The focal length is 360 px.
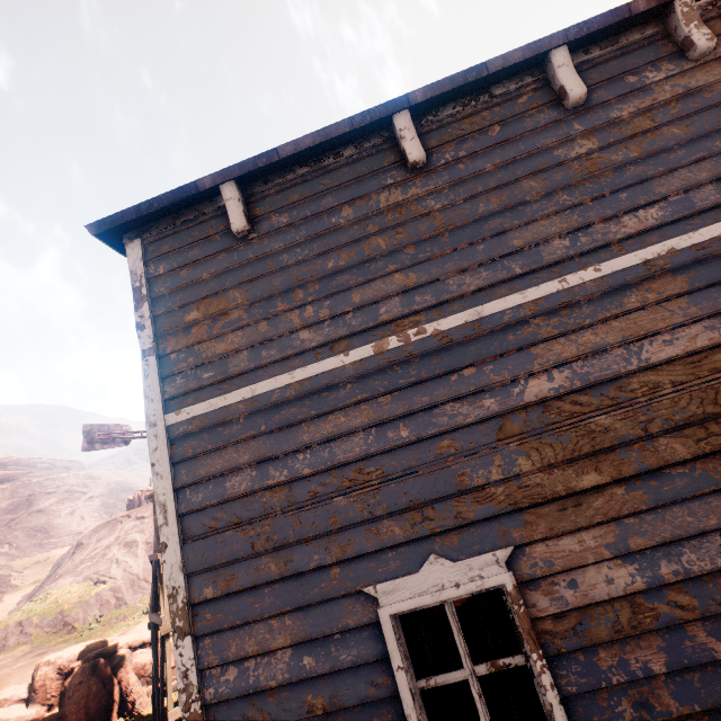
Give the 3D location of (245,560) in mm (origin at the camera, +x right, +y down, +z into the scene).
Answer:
(-886, 1535, 2768)

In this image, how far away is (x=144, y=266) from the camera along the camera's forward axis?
3652mm

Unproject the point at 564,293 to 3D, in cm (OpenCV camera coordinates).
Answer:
(161, -53, 283)

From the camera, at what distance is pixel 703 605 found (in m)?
2.21

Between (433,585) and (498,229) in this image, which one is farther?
(498,229)

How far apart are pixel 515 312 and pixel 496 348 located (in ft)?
1.10

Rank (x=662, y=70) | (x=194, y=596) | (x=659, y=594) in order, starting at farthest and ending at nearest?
(x=662, y=70)
(x=194, y=596)
(x=659, y=594)

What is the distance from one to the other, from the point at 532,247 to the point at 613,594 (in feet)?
8.30

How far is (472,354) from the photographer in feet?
9.32

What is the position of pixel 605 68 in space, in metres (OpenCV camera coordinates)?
(2.23, -2.66, 3.29)

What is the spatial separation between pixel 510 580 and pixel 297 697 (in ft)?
5.46

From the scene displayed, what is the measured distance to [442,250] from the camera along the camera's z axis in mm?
3107

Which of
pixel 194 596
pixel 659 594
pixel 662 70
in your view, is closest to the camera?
pixel 659 594

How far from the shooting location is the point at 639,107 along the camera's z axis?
312cm

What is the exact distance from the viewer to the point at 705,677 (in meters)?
2.13

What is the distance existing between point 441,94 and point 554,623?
426 centimetres

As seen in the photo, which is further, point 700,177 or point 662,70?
point 662,70

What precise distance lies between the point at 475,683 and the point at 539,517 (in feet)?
3.73

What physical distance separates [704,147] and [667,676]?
383 cm

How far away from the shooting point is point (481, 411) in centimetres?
272

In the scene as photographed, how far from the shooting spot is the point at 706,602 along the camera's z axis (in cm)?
221

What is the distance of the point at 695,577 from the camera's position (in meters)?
2.25

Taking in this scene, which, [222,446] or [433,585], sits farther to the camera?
[222,446]
